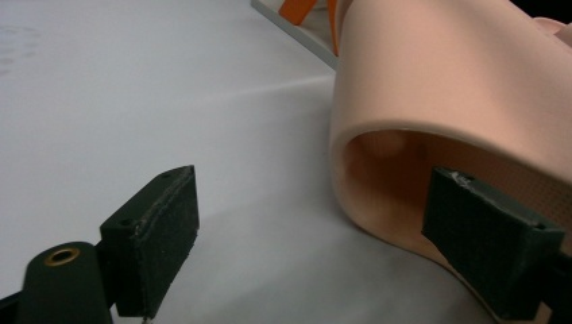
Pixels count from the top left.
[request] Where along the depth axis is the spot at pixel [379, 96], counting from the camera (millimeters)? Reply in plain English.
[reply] The spot at pixel [379, 96] has a depth from the camera of 97 millimeters.
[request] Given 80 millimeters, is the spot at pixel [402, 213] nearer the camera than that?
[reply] no
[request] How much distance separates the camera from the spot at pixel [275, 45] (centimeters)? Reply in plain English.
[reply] The camera is separated from the spot at pixel [275, 45] by 30.1 centimeters.
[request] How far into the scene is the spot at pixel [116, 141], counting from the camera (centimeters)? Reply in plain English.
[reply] The spot at pixel [116, 141] sits 17.1 centimeters from the camera.
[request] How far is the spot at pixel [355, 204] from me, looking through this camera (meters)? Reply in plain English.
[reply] The spot at pixel [355, 204] lies at roughly 0.134 meters from the camera.
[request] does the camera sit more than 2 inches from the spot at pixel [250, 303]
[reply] yes
